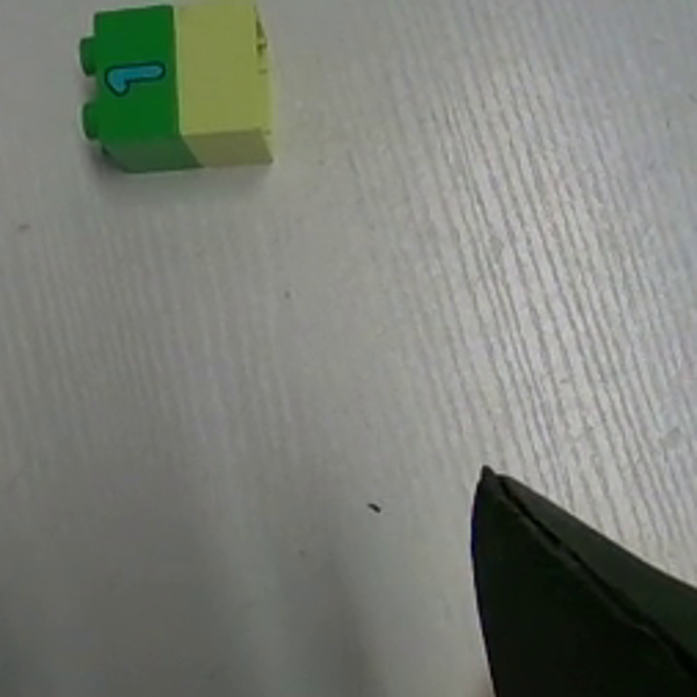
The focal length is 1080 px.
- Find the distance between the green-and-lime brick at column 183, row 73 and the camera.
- 25.0 centimeters.
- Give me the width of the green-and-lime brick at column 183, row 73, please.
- 4.1 centimeters.
